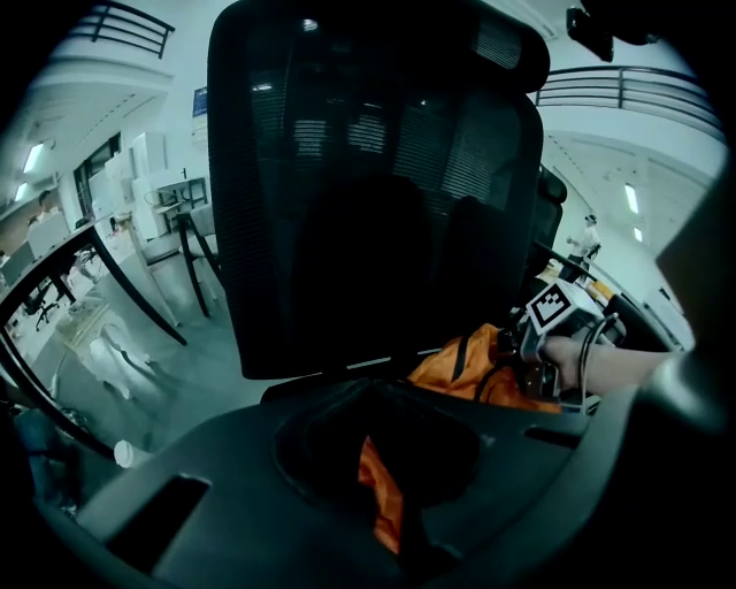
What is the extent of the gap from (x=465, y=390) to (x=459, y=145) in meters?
0.33

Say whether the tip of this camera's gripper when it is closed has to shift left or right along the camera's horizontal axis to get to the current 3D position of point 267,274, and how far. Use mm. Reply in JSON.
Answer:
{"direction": "left", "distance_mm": 96}

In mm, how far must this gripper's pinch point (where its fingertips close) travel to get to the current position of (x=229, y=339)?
1025

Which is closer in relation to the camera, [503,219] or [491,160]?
[491,160]

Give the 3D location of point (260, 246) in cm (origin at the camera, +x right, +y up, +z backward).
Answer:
(-9.0, 4.0, -13.2)

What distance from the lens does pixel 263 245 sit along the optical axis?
0.434ft

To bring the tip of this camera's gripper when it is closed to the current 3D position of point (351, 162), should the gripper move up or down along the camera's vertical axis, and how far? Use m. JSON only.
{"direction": "up", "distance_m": 0.167}

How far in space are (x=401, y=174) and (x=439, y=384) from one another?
27.9 cm

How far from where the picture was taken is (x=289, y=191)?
0.12m

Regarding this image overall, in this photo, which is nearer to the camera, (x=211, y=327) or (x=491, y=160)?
(x=491, y=160)

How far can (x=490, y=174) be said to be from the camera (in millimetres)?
170

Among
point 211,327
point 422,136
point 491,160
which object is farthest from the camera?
point 211,327

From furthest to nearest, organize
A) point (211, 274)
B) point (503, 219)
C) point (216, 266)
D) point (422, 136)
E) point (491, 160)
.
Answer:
point (211, 274) → point (216, 266) → point (503, 219) → point (491, 160) → point (422, 136)

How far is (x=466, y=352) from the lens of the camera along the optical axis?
0.846ft

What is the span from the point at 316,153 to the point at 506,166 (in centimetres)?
25.0

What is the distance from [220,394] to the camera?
0.57m

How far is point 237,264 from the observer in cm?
12.8

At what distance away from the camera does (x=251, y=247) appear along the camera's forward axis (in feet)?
0.42

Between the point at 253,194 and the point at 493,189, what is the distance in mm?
274

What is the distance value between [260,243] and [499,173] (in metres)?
0.30

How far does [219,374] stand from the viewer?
0.63m

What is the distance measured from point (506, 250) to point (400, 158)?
0.22 meters

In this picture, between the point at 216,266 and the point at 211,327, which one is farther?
the point at 211,327

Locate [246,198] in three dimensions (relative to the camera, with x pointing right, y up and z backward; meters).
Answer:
(-0.096, 0.077, -0.113)

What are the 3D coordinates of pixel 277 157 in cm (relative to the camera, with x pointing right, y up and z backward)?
(-7.1, 11.0, -10.9)

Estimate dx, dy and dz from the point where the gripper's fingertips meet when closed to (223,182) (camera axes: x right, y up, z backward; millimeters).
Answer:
(-122, 143, 9)

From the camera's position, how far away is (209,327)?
0.81 m
